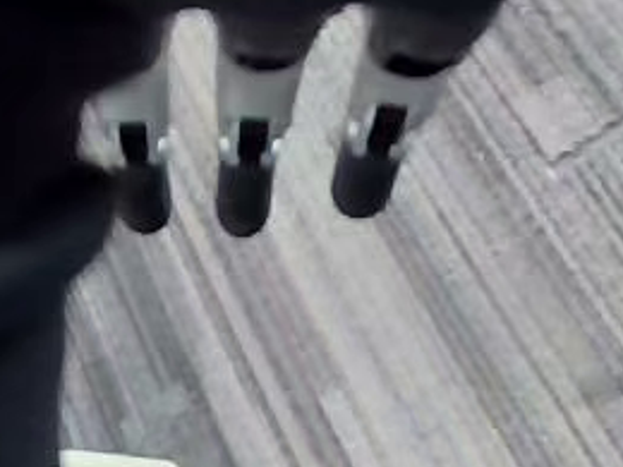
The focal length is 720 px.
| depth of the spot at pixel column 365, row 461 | 490 millimeters. |
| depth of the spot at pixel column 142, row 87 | 131 millimeters. |
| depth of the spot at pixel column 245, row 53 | 128 millimeters. |
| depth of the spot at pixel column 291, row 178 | 568 millimeters. |
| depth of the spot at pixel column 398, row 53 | 118 millimeters. |
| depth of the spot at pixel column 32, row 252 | 53 millimeters. |
